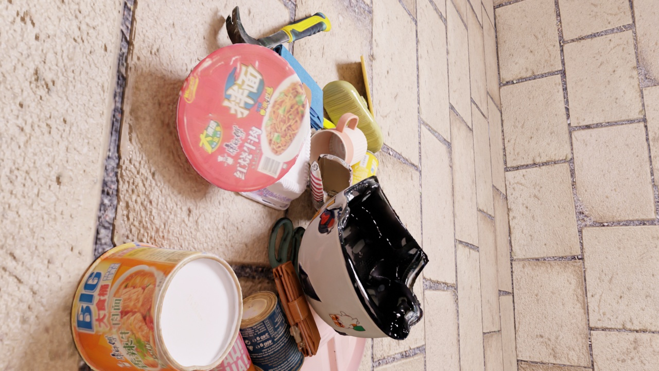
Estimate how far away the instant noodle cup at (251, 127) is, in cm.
63.9
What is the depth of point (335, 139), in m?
0.854
